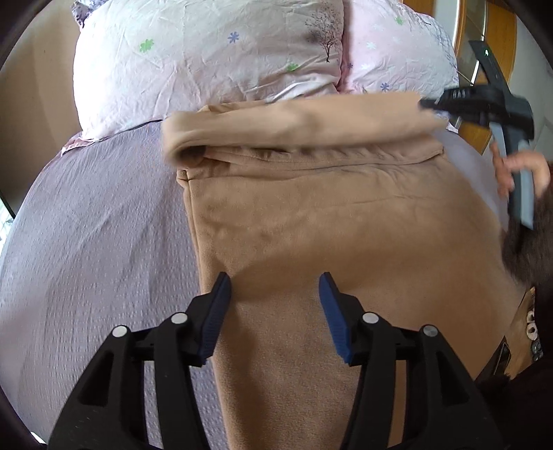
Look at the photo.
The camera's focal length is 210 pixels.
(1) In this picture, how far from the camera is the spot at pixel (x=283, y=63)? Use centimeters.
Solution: 27.8 centimeters
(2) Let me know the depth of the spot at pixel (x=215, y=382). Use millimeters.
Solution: 87 millimeters
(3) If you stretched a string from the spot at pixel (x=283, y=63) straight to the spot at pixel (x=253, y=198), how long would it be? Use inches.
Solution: 10.8 inches
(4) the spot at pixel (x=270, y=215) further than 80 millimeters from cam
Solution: yes
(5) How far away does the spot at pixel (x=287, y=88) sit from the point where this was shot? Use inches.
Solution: 12.6 inches
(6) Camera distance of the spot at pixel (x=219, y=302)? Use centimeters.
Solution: 9.3 centimeters
